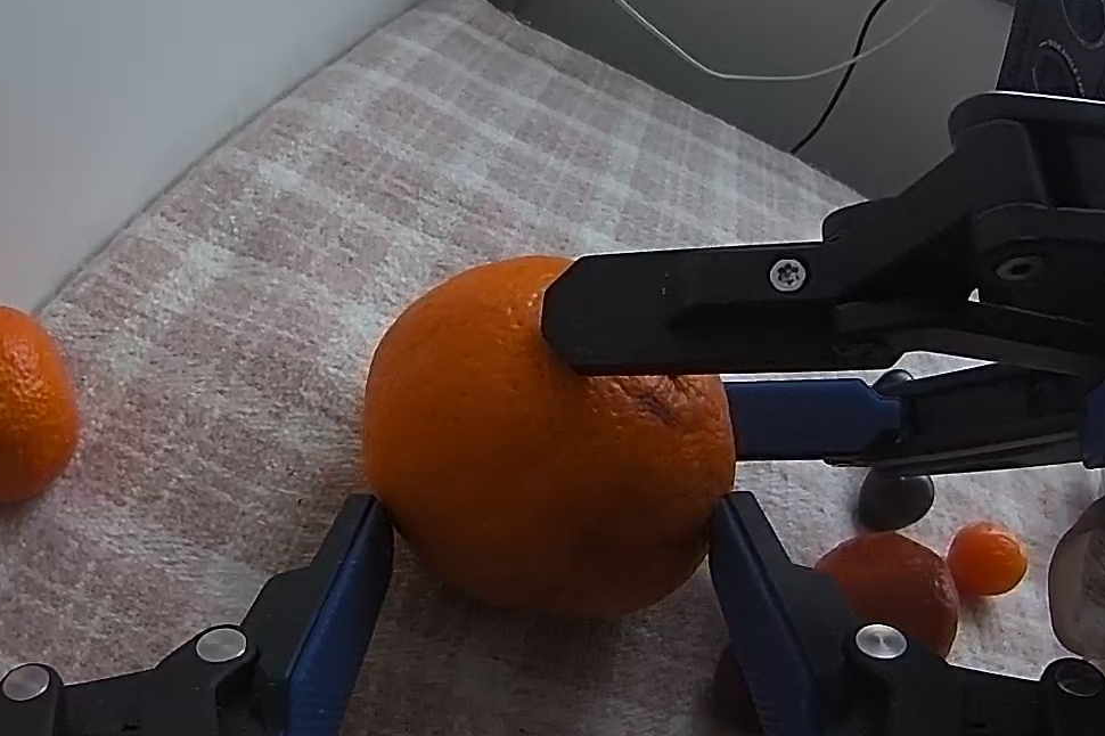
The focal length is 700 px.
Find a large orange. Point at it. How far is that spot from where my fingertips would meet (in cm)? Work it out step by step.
Where the fingertips would meet: pixel (550, 509), depth ≈ 13.1 cm
Large orange: pixel (542, 487), depth ≈ 10.5 cm
Ahead = object depth - fingertip depth = 10.5 - 13.1 = -2.6 cm
Right of the fingertips ≈ -0.1 cm
Down from the fingertips ≈ -1.0 cm
Straight-line distance = √(ahead² + right² + down²) = √((-2.6)² + (-0.1)² + (-1.0)²) = 2.8 cm
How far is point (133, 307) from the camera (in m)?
0.15
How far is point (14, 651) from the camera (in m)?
0.09
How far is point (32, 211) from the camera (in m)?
0.12
